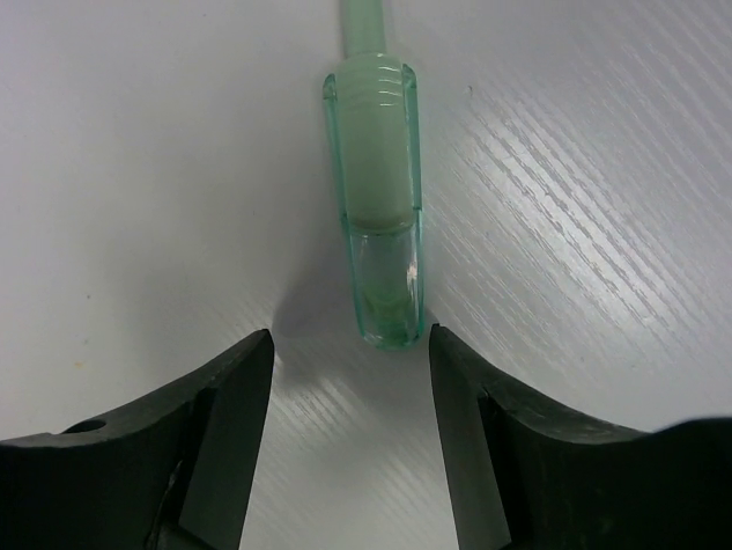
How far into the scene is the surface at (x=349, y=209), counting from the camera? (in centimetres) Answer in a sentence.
In camera coordinates, the surface at (x=349, y=209) has a depth of 14.3 centimeters.
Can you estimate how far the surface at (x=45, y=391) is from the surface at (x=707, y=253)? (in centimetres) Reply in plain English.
Straight-line distance, the surface at (x=707, y=253) to the surface at (x=45, y=391): 23.4 centimeters.
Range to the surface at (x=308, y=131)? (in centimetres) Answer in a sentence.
The distance between the lens and the surface at (x=308, y=131) is 14.2 centimeters.
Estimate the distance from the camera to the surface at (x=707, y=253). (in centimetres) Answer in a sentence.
The surface at (x=707, y=253) appears at a camera distance of 13.5 centimeters.
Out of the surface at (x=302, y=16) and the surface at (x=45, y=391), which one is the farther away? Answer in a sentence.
Of the surface at (x=302, y=16) and the surface at (x=45, y=391), the one farther from the camera is the surface at (x=45, y=391).
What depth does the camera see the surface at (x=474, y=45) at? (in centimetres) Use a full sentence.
The camera's distance to the surface at (x=474, y=45) comes out to 13.2 centimeters.
